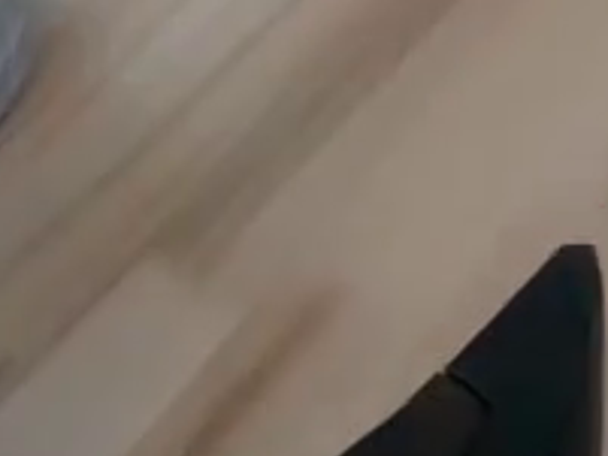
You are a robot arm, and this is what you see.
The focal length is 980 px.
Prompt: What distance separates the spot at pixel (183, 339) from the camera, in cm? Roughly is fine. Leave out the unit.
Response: 33

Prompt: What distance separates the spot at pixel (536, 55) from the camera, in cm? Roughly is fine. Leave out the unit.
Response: 34

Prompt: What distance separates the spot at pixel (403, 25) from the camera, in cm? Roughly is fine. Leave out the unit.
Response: 36

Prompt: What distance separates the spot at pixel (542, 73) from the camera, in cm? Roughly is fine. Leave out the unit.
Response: 33

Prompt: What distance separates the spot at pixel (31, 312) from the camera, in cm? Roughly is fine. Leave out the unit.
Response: 35

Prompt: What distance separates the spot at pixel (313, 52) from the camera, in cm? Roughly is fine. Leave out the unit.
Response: 36

